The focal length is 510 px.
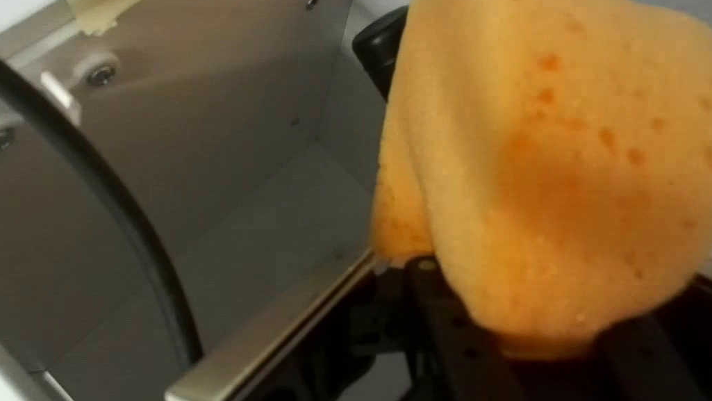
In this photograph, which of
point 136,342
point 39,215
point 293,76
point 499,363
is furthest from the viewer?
point 136,342

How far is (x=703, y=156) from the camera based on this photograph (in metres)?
0.09

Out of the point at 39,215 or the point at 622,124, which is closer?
the point at 622,124

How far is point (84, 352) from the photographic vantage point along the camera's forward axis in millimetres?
345

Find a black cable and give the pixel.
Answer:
(108,183)

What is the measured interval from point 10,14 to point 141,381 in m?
0.29

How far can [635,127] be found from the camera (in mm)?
86

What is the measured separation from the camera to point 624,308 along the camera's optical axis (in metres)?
0.09

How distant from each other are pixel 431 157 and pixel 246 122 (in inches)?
7.32

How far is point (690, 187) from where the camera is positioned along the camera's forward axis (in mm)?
87

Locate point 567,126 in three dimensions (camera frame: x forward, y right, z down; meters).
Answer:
(0.086, 0.037, -0.013)

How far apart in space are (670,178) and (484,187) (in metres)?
0.03

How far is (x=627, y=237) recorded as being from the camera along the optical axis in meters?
0.09

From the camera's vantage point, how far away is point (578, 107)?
8.6 centimetres

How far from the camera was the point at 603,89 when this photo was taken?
0.286 ft

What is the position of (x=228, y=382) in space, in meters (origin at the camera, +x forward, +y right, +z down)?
(0.090, -0.022, 0.032)

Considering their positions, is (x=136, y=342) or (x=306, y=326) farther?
(x=136, y=342)

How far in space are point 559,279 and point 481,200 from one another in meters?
0.02

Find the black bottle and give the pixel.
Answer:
(379, 44)
